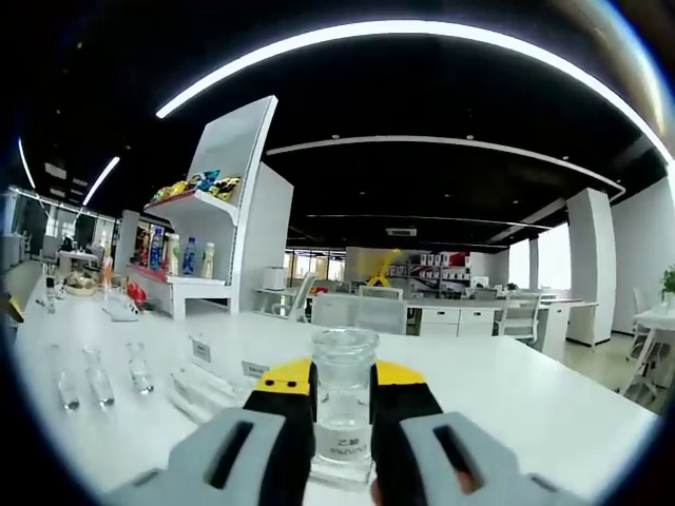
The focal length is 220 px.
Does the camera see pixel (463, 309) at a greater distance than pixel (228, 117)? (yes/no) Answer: yes
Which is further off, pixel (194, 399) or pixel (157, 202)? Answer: pixel (157, 202)
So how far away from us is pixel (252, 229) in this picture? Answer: 2.84 meters
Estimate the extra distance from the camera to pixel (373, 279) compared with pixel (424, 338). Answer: 1.67 meters
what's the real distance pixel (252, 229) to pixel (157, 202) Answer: 1.98 meters
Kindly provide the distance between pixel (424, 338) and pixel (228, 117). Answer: 1.84 meters
